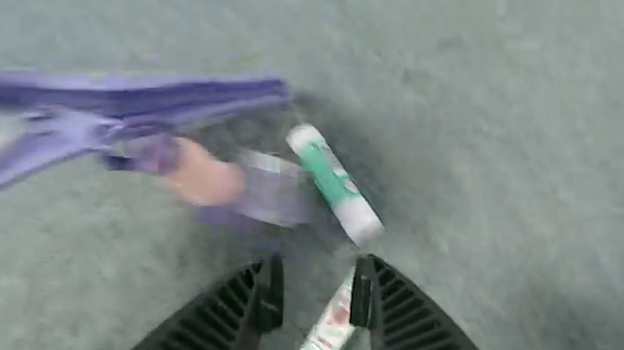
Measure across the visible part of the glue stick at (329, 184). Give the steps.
Real size ~ 2.1 cm
Endpoints: (320, 191), (348, 173)
Size in pixels = sqrt((348 - 320)**2 + (191 - 173)**2) = 33 px
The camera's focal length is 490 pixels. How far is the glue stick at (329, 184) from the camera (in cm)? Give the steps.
Depth = focal length * real size / size in pixels = 490 * 2.1 / 33 = 31.2 cm
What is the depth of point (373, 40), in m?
0.374
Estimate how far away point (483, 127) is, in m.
0.323
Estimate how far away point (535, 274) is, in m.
0.273
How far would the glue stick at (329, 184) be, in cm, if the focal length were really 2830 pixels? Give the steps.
Depth = focal length * real size / size in pixels = 2830 * 2.1 / 33 = 180.1 cm
